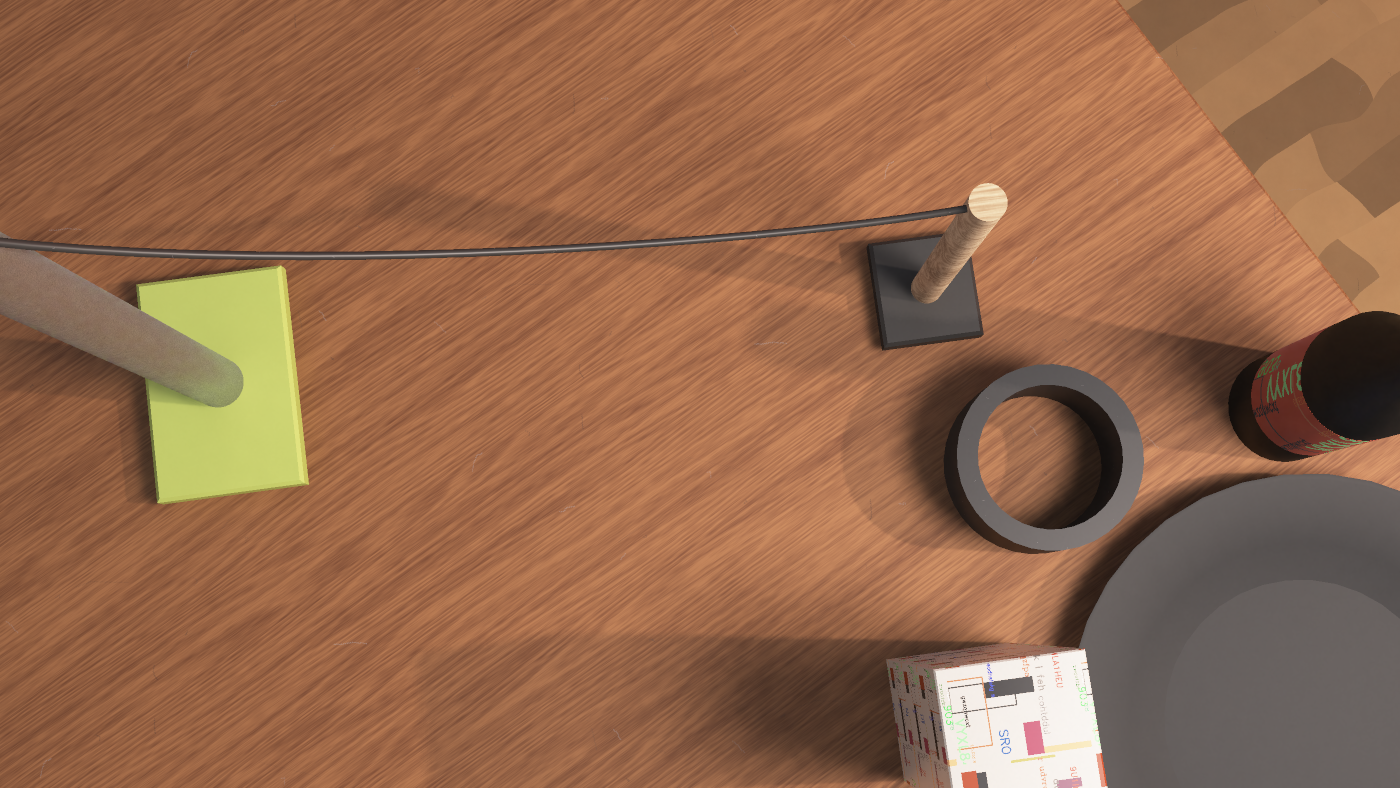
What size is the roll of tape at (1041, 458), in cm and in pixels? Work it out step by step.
Physical size ≈ 10.4 cm
Edge pixels: (945, 478), (1141, 439)
Size in pixels = √((1141 − 945)² + (478 − 439)²) = 200 px
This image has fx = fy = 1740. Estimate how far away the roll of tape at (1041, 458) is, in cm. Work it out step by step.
Distance = focal length × physical size ÷ size in pixels = 1740 × 10.4 ÷ 200 = 90.5 cm
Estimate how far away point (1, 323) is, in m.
0.96
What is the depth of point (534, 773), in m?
0.94
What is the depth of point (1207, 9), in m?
1.96
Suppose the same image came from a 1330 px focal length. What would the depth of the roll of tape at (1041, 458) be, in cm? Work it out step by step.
Distance = focal length × physical size ÷ size in pixels = 1330 × 10.4 ÷ 200 = 69.2 cm
